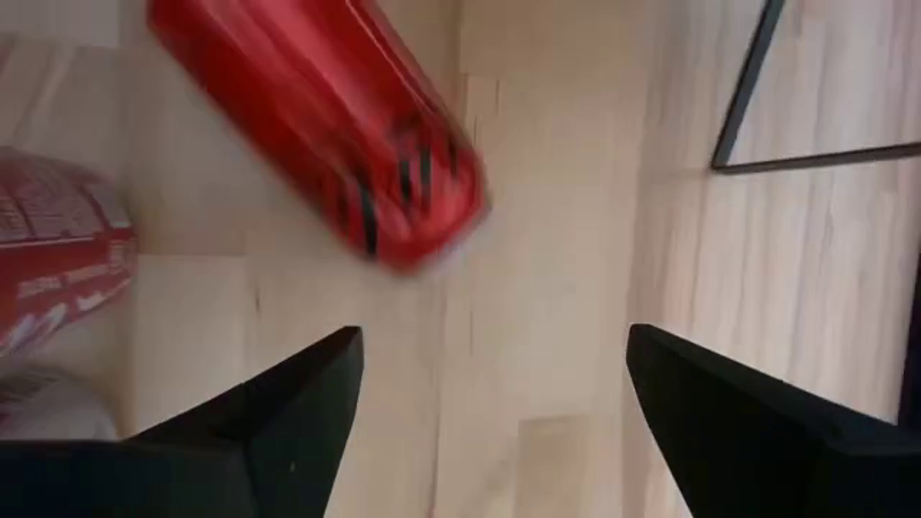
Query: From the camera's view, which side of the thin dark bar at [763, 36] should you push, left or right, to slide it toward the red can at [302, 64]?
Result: right
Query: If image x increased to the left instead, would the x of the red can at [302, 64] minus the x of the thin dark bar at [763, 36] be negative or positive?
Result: positive
